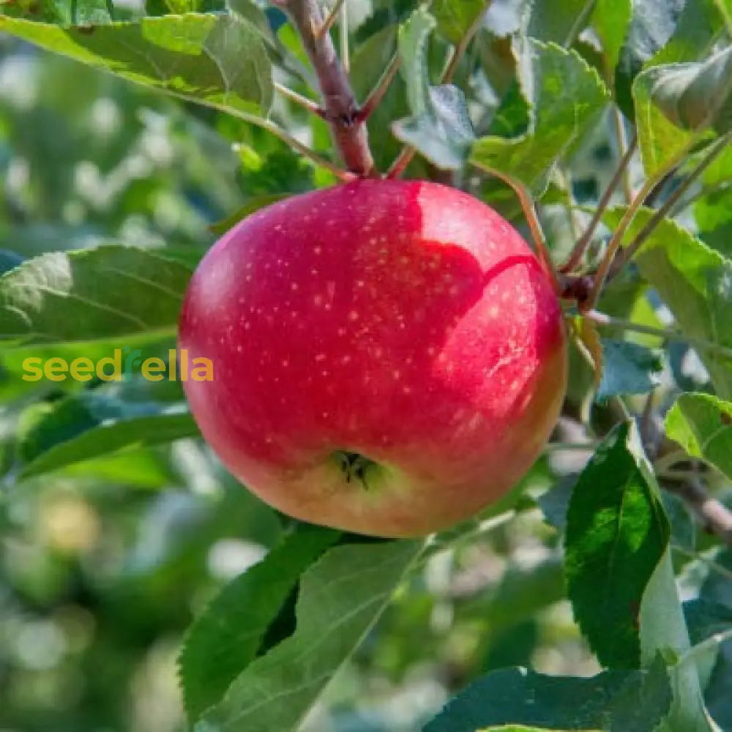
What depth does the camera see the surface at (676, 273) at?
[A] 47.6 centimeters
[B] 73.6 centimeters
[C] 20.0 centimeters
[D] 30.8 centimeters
A
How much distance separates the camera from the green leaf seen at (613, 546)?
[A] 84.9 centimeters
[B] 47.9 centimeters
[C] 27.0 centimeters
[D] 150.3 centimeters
B
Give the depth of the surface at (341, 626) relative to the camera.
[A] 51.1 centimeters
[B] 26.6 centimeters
A
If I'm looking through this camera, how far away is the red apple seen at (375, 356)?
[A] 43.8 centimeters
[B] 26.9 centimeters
A
